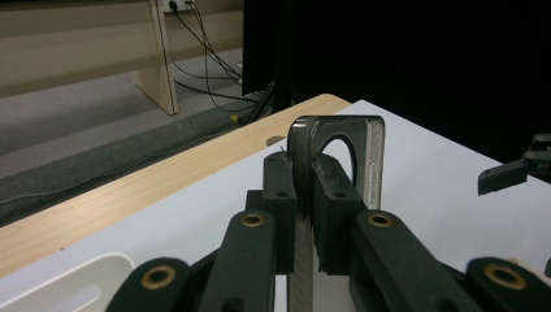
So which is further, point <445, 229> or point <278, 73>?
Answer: point <278, 73>
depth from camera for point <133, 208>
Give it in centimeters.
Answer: 39.0
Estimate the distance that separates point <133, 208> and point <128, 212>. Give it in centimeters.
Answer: 0.8
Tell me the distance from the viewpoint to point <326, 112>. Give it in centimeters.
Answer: 62.3
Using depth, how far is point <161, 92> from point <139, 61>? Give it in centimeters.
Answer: 26.5
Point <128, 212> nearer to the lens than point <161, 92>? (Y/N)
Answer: Y
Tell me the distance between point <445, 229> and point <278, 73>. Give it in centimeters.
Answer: 125.0
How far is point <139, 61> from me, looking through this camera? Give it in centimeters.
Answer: 146.0
